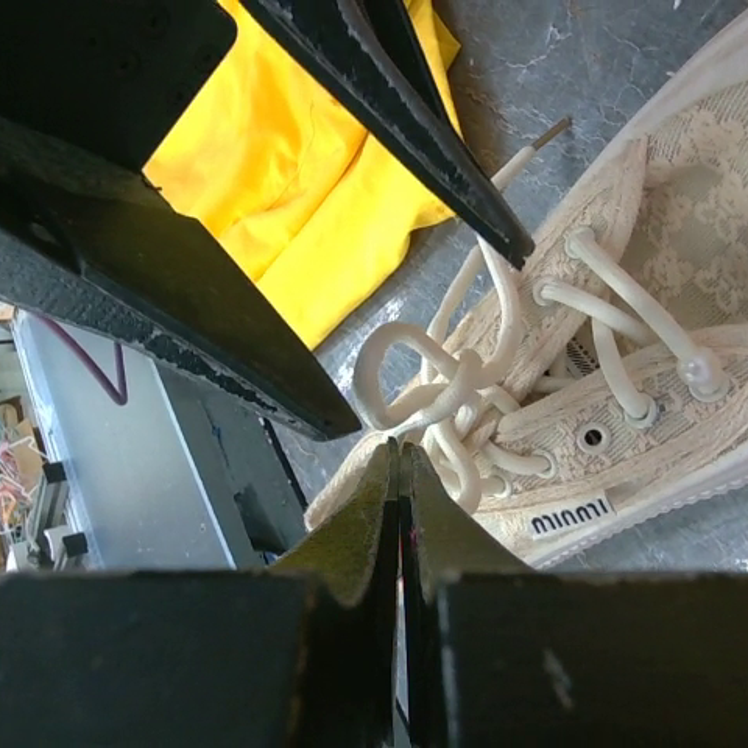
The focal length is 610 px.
Operator: In gripper-forward terms, how far away is the shoe from the tips?
Robot: Approx. 1.9cm.
Operator: From the wrist camera, does the shoe show up left or right of the gripper?
Robot: Right, no doubt.
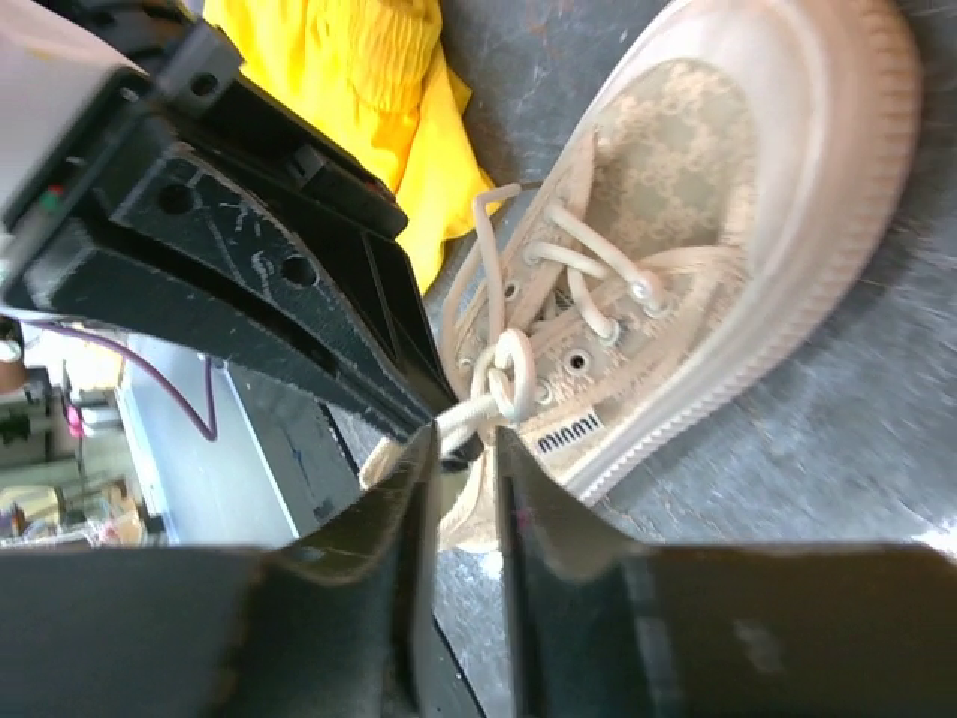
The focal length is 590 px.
Operator: In gripper-forward terms, how far away is the shoe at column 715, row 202 from the tips?
Robot: Approx. 6.9cm.
Operator: From the wrist camera, does the shoe show up left or right of the gripper?
Robot: Right, no doubt.
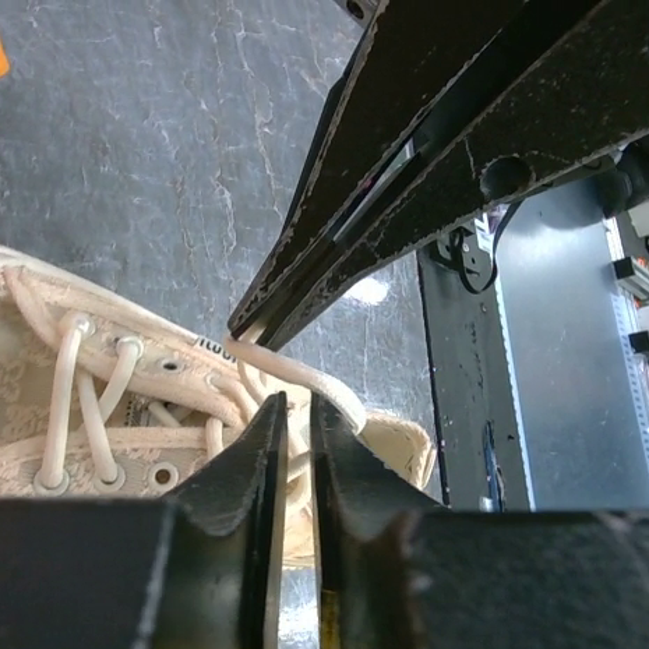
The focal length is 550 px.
Operator: In gripper-forward terms, how far away is the shoe from the tips?
Robot: Approx. 1.7cm.
Operator: From the wrist camera, does the shoe show up left or right of the gripper?
Robot: Left, no doubt.
